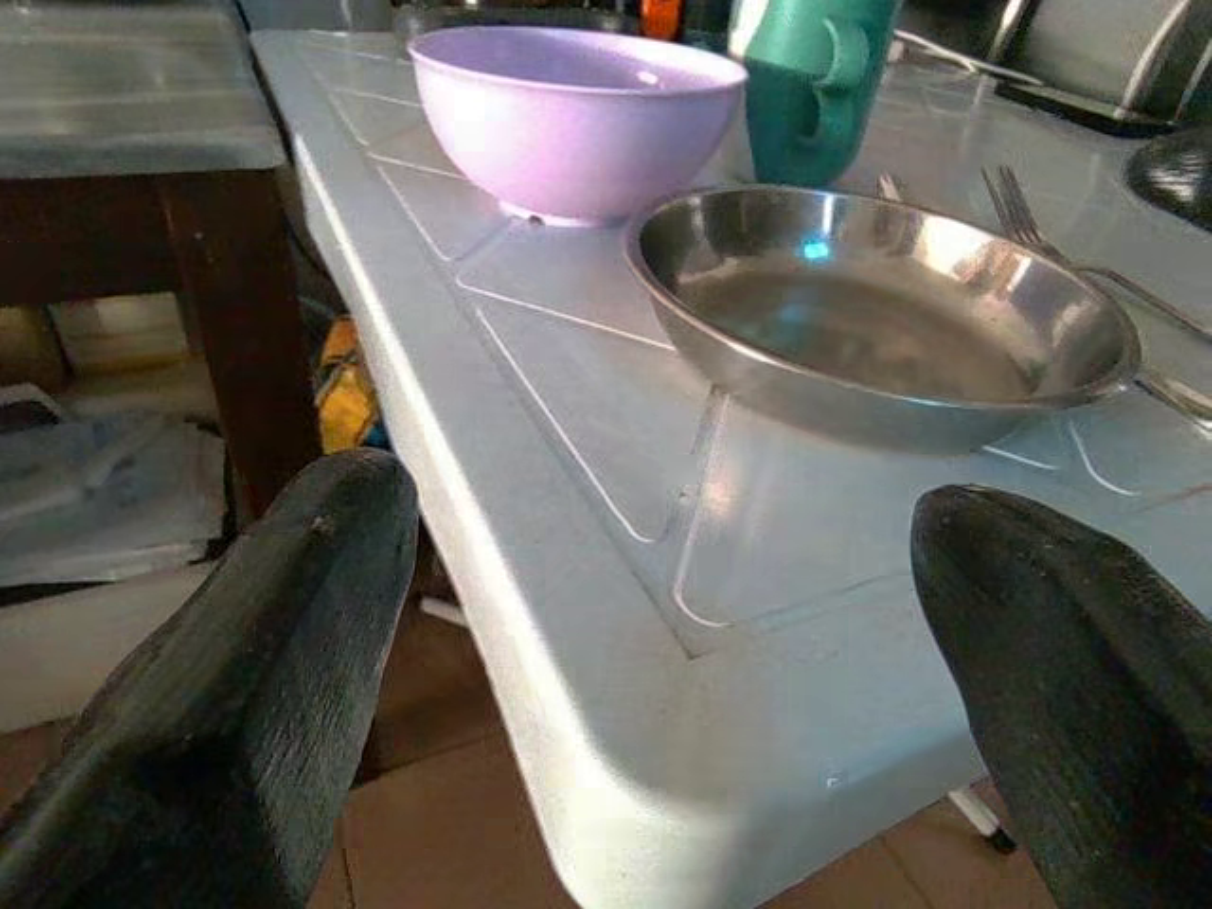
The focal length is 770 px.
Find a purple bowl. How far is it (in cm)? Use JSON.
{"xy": [578, 127], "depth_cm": 27.7}
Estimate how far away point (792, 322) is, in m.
0.28
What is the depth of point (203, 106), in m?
0.43
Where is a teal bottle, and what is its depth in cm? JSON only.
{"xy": [815, 55], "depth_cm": 35.2}
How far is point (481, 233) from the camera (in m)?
0.32
